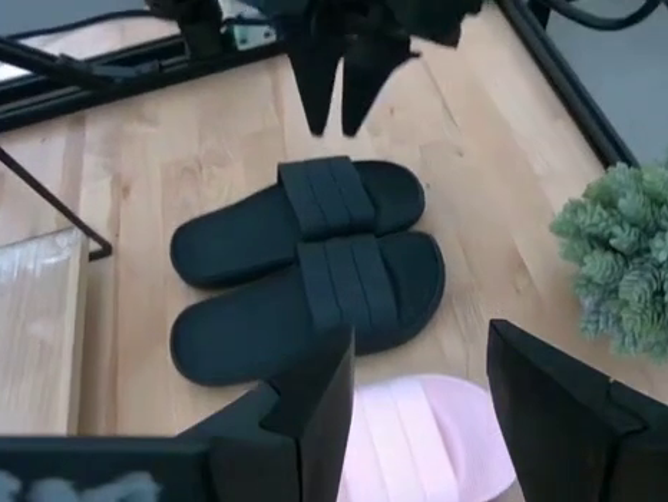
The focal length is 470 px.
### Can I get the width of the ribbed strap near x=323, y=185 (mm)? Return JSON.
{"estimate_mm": 68}

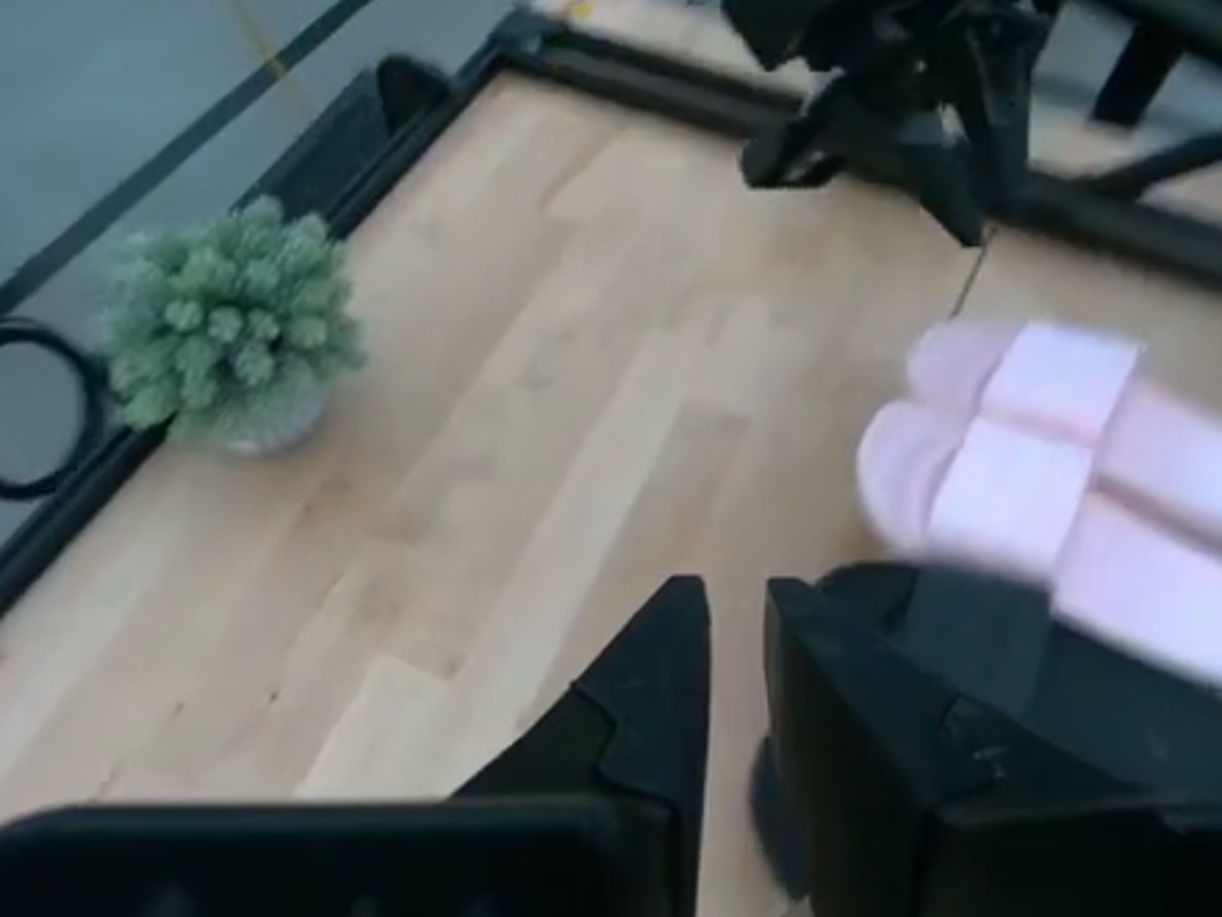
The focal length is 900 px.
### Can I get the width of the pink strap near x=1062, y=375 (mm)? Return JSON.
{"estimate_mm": 71}

